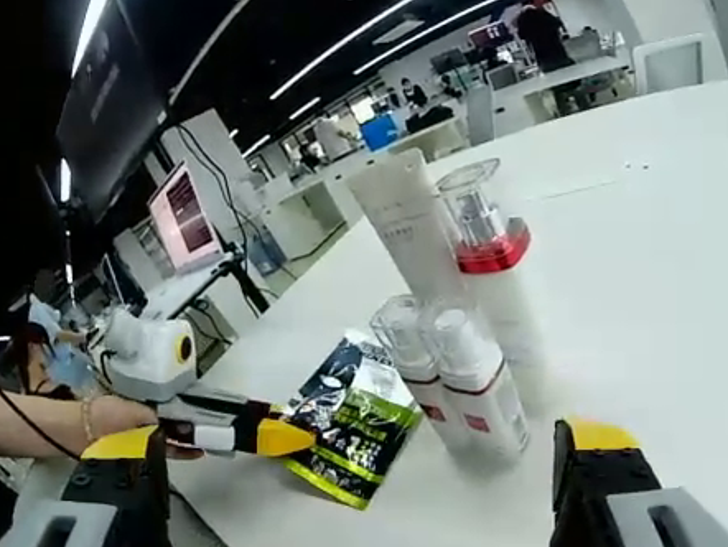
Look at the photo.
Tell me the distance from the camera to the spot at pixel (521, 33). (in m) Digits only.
3.23
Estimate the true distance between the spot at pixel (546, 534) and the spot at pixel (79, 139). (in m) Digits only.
1.17
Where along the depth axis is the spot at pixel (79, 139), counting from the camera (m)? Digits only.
0.68
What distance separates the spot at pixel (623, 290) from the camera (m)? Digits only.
0.25
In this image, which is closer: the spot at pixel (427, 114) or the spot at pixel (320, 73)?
spot at pixel (427, 114)
